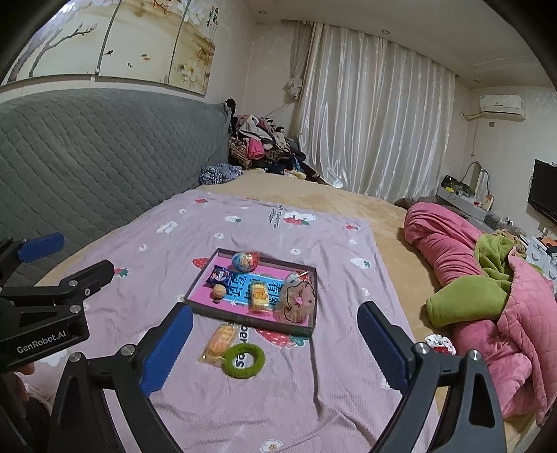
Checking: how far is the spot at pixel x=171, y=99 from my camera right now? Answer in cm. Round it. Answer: 97 centimetres, roughly.
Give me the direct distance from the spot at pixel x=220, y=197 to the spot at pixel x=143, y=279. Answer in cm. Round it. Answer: Around 66 centimetres, point to point.
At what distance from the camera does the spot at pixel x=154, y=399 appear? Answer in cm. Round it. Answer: Maybe 24 centimetres.
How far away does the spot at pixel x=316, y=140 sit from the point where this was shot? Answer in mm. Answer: The spot at pixel x=316, y=140 sits about 2373 millimetres away.
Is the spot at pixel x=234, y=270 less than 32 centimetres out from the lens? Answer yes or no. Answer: No.
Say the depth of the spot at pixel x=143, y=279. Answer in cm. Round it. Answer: Maybe 49 centimetres.
